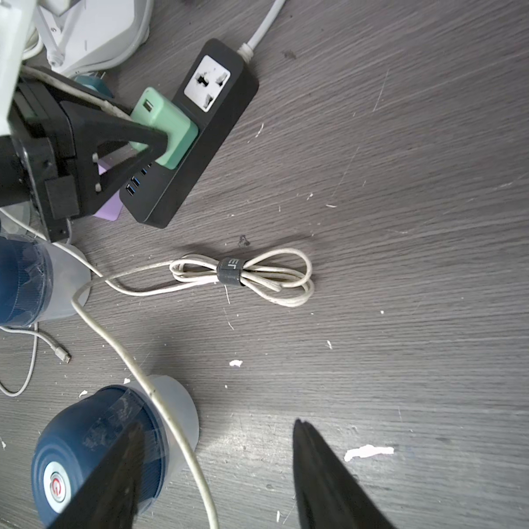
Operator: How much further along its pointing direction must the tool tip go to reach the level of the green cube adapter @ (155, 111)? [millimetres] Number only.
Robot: 177
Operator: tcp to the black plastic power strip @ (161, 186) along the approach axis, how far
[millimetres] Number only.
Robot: 207
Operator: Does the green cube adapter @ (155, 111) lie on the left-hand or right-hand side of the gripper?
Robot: left
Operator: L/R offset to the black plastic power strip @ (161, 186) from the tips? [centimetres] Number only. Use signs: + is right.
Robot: -5.9
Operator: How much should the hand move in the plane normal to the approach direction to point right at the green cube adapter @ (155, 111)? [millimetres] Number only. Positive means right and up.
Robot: -51, 86
